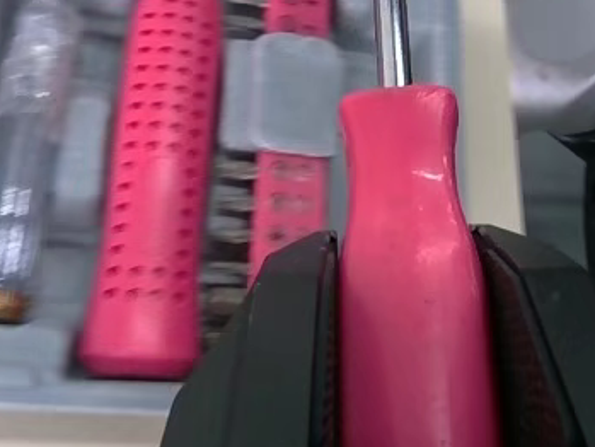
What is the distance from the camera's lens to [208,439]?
6.2cm

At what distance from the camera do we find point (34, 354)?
0.14 meters

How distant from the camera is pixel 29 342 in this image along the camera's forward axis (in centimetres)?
13.5

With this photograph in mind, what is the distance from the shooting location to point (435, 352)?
0.07 metres

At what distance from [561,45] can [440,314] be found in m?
0.26

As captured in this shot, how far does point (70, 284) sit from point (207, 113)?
4.8 centimetres

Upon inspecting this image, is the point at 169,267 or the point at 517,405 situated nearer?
the point at 517,405

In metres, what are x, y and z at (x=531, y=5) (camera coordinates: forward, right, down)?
(0.311, 0.114, -0.106)

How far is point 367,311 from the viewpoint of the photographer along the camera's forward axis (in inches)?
3.13

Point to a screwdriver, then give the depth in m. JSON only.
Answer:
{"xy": [404, 432], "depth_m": 0.071}

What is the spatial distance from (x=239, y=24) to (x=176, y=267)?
0.07m

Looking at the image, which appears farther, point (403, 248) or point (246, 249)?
point (246, 249)

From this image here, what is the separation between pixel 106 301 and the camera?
0.14 metres

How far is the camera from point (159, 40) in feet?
0.51

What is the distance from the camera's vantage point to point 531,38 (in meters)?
0.31

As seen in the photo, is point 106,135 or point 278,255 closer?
point 278,255

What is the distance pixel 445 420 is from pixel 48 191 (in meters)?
0.11

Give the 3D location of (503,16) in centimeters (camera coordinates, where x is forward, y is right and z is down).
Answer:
(20.4, 6.5, -6.6)
